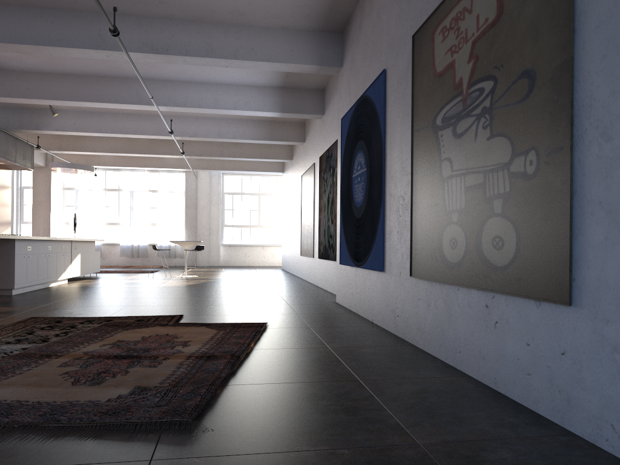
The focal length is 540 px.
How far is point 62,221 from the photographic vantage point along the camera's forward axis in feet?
67.5

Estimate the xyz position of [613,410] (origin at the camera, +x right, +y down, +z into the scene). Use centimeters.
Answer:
(115, 68, 220)

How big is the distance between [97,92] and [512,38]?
8.95 meters

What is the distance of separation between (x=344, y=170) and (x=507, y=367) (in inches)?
192

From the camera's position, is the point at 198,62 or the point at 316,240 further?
the point at 316,240

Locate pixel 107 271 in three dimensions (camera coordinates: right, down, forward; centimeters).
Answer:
(-680, 82, 1617)

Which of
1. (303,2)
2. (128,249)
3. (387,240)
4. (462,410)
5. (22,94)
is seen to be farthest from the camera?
(128,249)

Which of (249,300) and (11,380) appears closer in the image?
(11,380)

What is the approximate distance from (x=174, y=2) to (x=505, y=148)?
552 cm

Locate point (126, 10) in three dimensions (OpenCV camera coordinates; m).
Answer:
(-2.76, -3.12, 7.16)

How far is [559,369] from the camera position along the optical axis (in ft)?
8.43

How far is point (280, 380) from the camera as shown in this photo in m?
3.36

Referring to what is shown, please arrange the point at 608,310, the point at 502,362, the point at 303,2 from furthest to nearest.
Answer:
the point at 303,2, the point at 502,362, the point at 608,310

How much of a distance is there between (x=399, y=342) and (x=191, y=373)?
200cm

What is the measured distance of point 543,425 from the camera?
8.37ft

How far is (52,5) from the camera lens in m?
7.02

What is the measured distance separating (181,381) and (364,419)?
47.9 inches

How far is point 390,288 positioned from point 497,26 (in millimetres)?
2781

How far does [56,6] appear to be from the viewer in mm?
7076

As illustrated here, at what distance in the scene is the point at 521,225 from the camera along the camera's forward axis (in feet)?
9.51

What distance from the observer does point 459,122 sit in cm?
372

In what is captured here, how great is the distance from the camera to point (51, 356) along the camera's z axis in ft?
12.6
